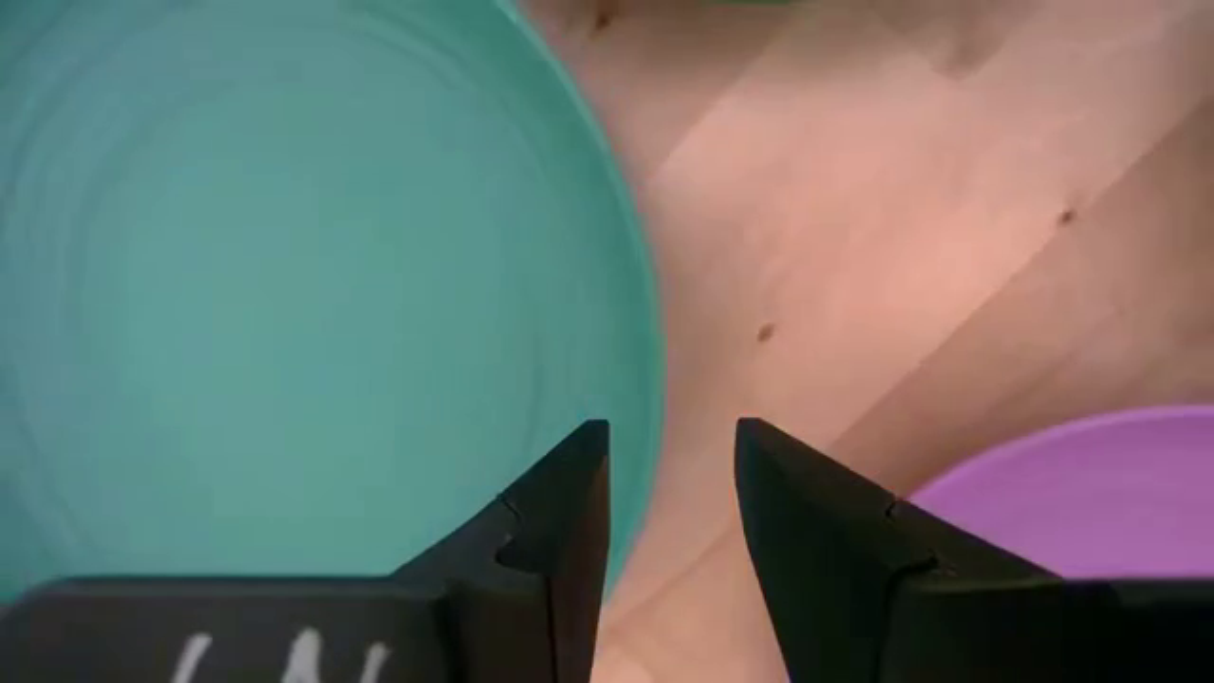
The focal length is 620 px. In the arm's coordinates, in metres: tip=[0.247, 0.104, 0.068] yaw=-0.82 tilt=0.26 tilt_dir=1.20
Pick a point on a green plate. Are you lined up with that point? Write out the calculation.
Green plate: pixel (331, 302)
Where the gripper would land: (676, 382)
Error right in the picture ≈ -0.110 m
Error up in the picture ≈ 0.024 m
Picture right, in the arm's axes = (cos(yaw), sin(yaw)) = (cos(-0.82), sin(-0.82)) = (0.682, -0.731)
Picture up, in the arm's axes = (-sin(yaw), cos(yaw)) = (0.731, 0.682)
Move = error right × picture right + error up × picture up = -0.110 × (0.682, -0.731) + 0.024 × (0.731, 0.682) = (-0.057, 0.097) m
Target = tip + move = (0.247, 0.104) + (-0.057, 0.097) = (0.190, 0.201) m
Distance to move = √((-0.057)² + 0.097²) = 0.113 m
Lined up (within 0.02 m)? 0.113 ≥ 0.02, so no
